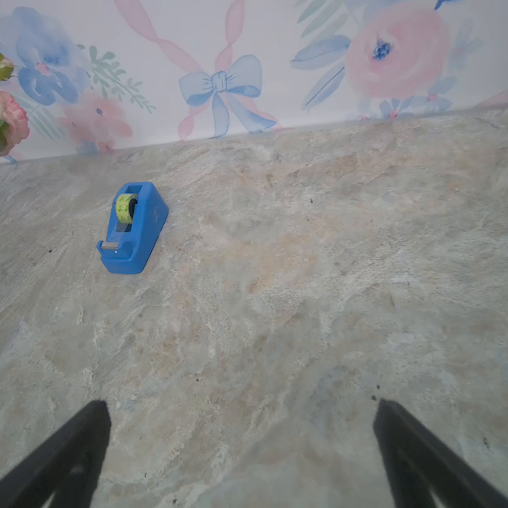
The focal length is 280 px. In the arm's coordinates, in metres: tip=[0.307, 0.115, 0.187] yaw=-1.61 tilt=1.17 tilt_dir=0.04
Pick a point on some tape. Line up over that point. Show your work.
Tape: at (125, 206)
Where the gripper would land: (286, 471)
Error right in the image ≈ -0.181 m
Error up in the image ≈ 0.254 m
Image right, in the arm's axes = (cos(yaw), sin(yaw)) = (cos(-1.61), sin(-1.61)) = (-0.039, -0.999)
Image up, in the arm's axes = (-sin(yaw), cos(yaw)) = (0.999, -0.039)
Move = error right × image right + error up × image up = -0.181 × (-0.039, -0.999) + 0.254 × (0.999, -0.039) = (0.261, 0.171) m
New position = tip + move = (0.307, 0.115) + (0.261, 0.171) = (0.568, 0.286) m
Distance to move = √(0.261² + 0.171²) = 0.312 m
Lined up to begin with (within 0.02 m)? 0.312 ≥ 0.02, so no
